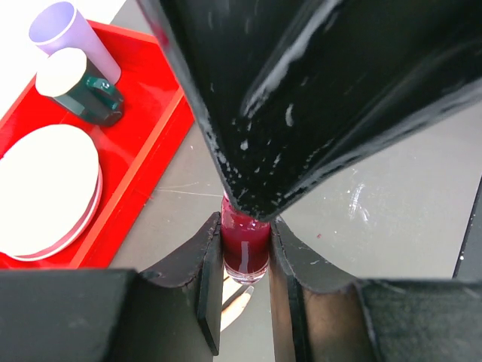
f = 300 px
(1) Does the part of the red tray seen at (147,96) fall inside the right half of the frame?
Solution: no
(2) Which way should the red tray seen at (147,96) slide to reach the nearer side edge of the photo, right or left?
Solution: left
